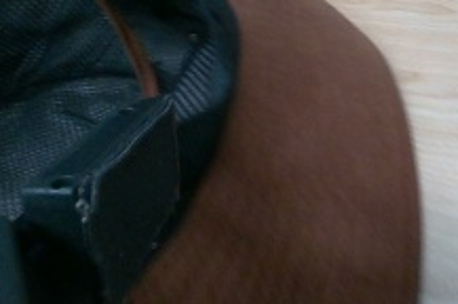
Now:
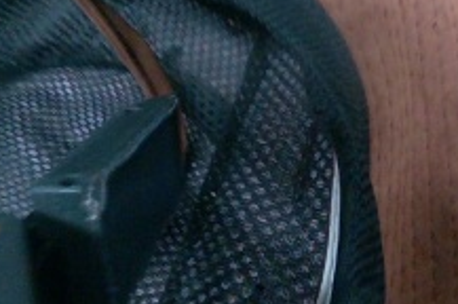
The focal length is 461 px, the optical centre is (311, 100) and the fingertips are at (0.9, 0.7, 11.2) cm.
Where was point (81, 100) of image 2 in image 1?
[95, 98]
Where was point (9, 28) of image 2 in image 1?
[54, 50]
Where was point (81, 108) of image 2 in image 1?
[95, 103]
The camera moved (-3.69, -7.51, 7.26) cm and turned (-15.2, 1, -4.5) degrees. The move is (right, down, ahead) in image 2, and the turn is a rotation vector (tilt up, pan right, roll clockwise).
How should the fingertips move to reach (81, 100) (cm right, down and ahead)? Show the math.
Match in image 1: (95, 98)
Lens distortion: small
With the camera's turn undone = (95, 98) rotated by (15.2, -1, 4.5) degrees = (81, -46)
Shift in y = -46 − 100 = -146 px
Pixels from centre = -46 − 100 = -146 px
Depth = (focal length × move down − pixels from centre × move ahead) / shift = (461 × (-7.51) − (-146) × 7.26) / (-146) = (-3462.11 − (-1059.96)) / (-146) = -2402.15 / (-146) = 16.5 cm
Right of the camera = (x − centre x) × depth / focal length = (81 − 311) × 16.5 / 461 = -8.2 cm
Down from the camera = (y − centre y) × depth / focal length = (100 − 100) × 16.5 / 461 = 0.0 cm
From the fingertips = (right, down, depth) − fingertips = (-8.2, 0.0, 16.5) − (0.9, 0.7, 11.2) = (-9.1, -0.7, 5.3) cm
Would the fingertips close on that exact spot? no
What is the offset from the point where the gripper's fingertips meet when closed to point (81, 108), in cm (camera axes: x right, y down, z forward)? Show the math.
Match in image 1: (95, 103)
Lens distortion: small
With the camera's turn undone = (95, 103) rotated by (15.2, -1, 4.5) degrees = (82, -41)
Shift in y = -41 − 108 = -149 px
Pixels from centre = -41 − 100 = -141 px
Depth = (focal length × move down − pixels from centre × move ahead) / shift = (461 × (-7.51) − (-141) × 7.26) / (-149) = (-3462.11 − (-1023.66)) / (-149) = -2438.45 / (-149) = 16.4 cm
Right of the camera = (x − centre x) × depth / focal length = (81 − 311) × 16.4 / 461 = -8.2 cm
Down from the camera = (y − centre y) × depth / focal length = (108 − 100) × 16.4 / 461 = 0.3 cm
From the fingertips = (right, down, depth) − fingertips = (-8.2, 0.3, 16.4) − (0.9, 0.7, 11.2) = (-9.1, -0.4, 5.2) cm
Would the fingertips close on that exact spot? no
